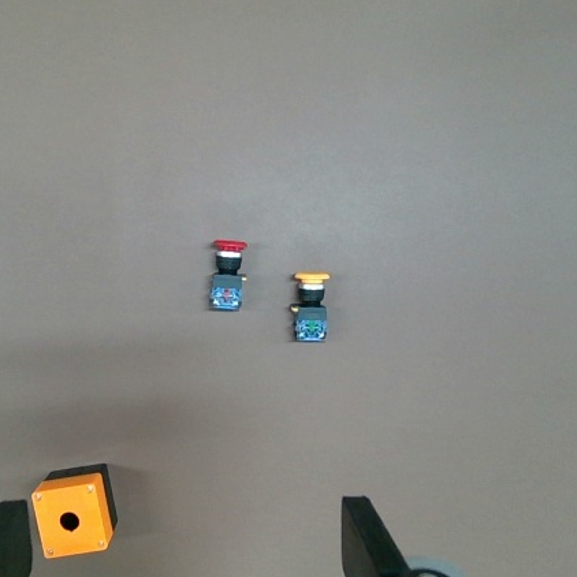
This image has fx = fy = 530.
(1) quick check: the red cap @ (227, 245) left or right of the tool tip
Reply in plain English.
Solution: To reach the red cap @ (227, 245), the hand has to go right.
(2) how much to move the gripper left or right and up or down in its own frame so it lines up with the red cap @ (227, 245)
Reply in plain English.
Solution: Aligning the claw with the red cap @ (227, 245) in the gripper frame takes 2.3 cm to the right and 8.7 cm up.
